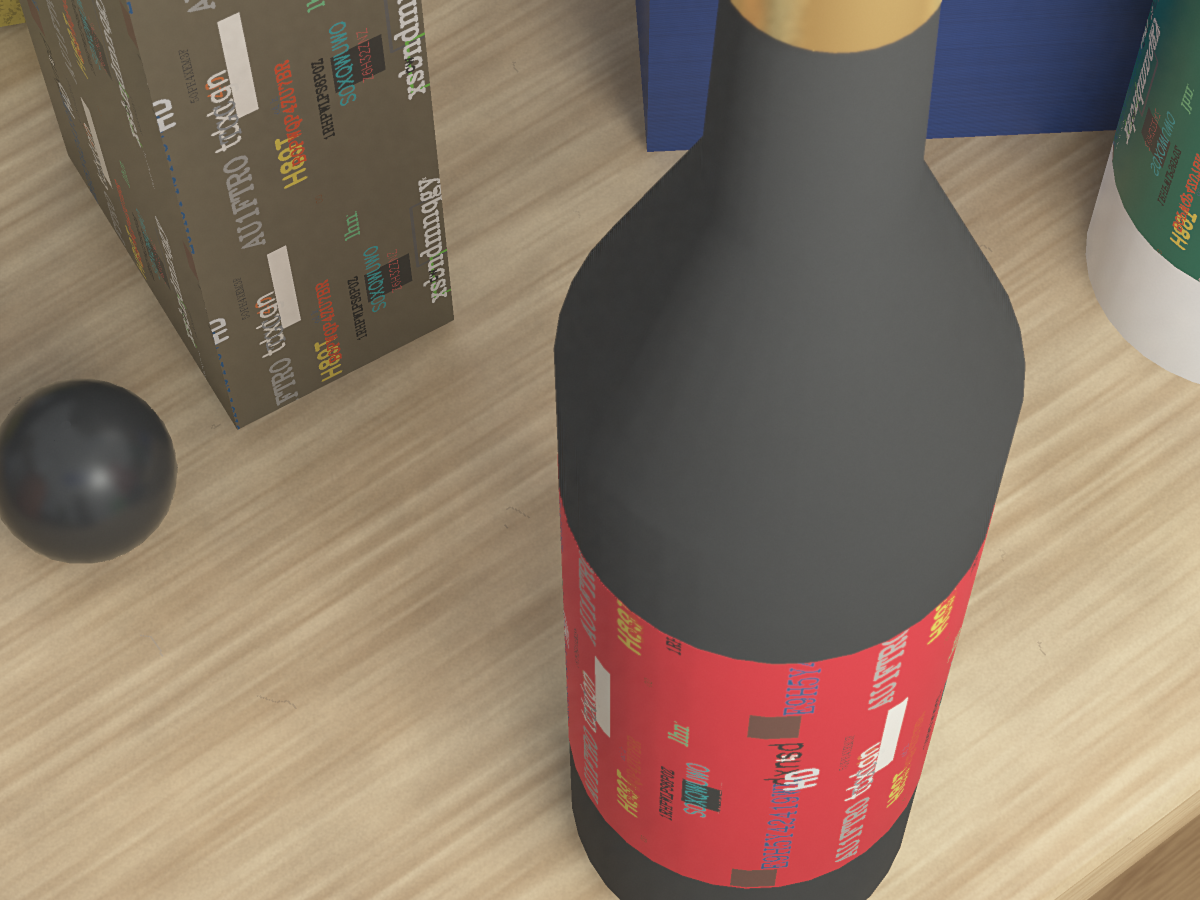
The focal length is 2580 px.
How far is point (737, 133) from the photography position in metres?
0.35

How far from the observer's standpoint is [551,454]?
61.9 centimetres

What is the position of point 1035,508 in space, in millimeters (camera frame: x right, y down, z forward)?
(103, 14, 612)

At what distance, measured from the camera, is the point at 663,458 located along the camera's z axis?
0.39 meters

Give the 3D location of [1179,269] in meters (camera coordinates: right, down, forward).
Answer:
(0.134, -0.042, 0.596)

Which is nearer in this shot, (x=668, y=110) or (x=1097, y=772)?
(x=1097, y=772)

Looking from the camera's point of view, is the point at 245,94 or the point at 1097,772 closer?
the point at 245,94

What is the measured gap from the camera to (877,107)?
0.34 m

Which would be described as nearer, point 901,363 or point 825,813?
point 901,363

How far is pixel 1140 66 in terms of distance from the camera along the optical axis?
57.9 centimetres

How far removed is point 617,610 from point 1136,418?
22.7 cm

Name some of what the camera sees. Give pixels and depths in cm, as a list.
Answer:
- ball (84, 471): 57.2 cm

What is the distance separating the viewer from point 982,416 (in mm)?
397

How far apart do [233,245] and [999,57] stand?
20.0 cm

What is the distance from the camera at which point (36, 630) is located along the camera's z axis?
597mm

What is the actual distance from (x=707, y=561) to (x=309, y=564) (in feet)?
0.73

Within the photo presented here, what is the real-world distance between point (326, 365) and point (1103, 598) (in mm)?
192

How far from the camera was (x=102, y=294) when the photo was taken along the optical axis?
2.107 feet
